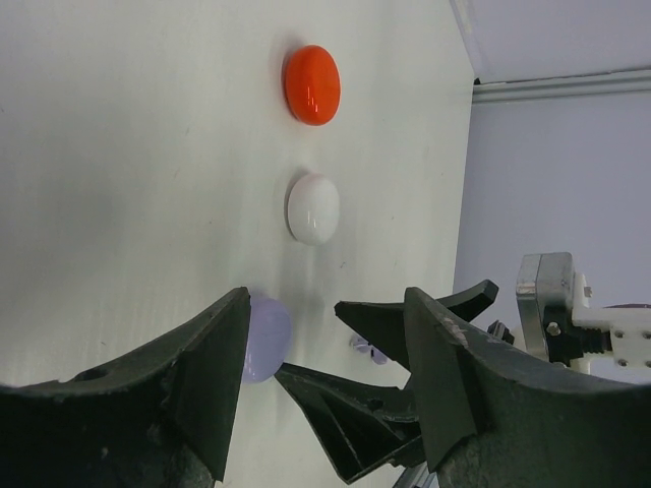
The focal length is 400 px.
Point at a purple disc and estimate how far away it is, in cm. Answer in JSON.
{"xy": [270, 325], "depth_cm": 22.7}
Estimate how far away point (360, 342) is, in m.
0.38
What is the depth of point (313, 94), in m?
0.24
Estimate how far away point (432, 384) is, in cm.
10.5
